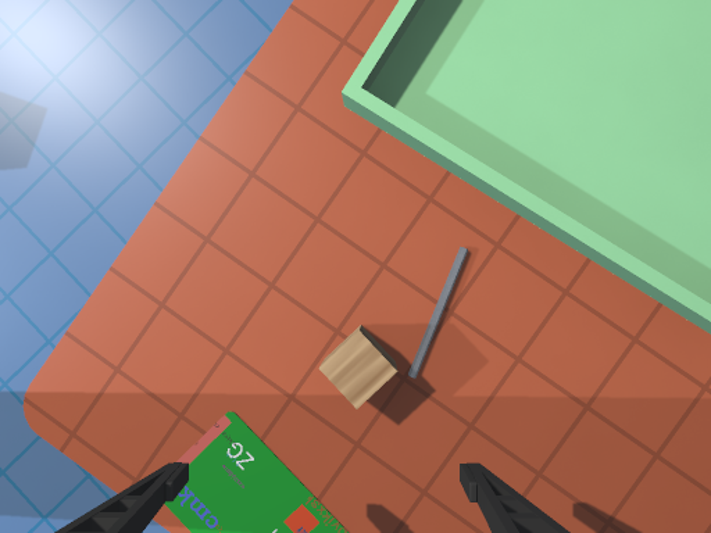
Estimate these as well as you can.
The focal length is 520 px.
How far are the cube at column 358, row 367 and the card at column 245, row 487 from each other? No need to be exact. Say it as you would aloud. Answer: Eighty-five millimetres.
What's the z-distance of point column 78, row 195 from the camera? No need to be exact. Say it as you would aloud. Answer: Two hundred forty-nine millimetres.
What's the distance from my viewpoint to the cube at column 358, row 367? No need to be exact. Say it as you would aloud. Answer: Two hundred nineteen millimetres.
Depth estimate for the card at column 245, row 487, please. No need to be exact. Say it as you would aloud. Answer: Two hundred forty-three millimetres.
